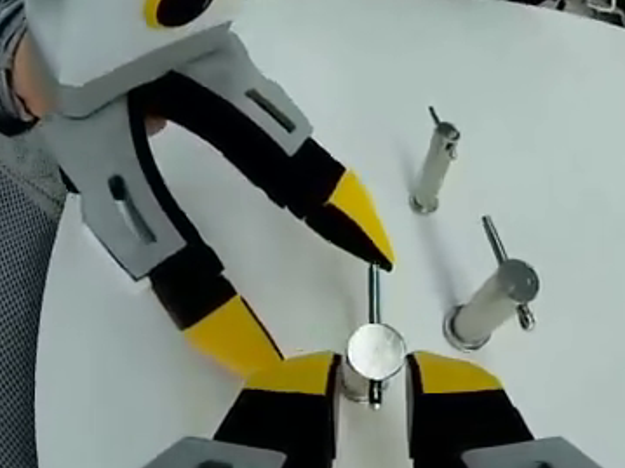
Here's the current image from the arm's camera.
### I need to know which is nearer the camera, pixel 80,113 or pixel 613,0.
pixel 80,113

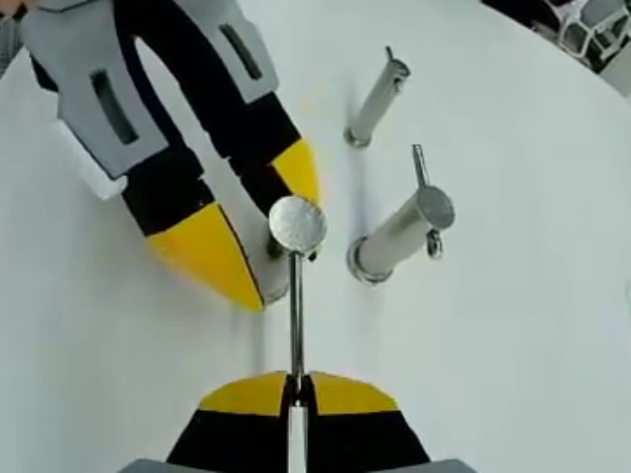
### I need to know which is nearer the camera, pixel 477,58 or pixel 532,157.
pixel 532,157

